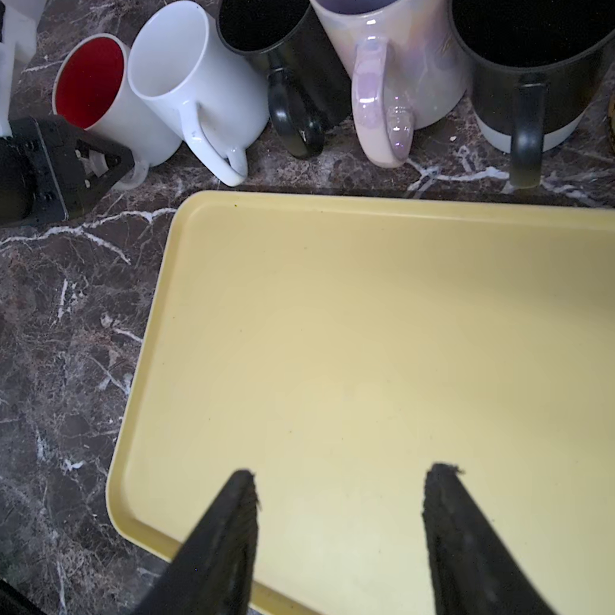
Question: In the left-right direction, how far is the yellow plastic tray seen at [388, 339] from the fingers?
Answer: right by 36 mm

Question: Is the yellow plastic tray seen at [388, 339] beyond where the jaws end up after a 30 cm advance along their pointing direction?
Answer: no

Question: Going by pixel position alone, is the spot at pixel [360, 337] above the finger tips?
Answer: yes

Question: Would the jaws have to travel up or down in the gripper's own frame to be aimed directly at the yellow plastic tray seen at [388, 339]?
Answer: down

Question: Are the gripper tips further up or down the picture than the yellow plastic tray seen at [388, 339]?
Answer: down

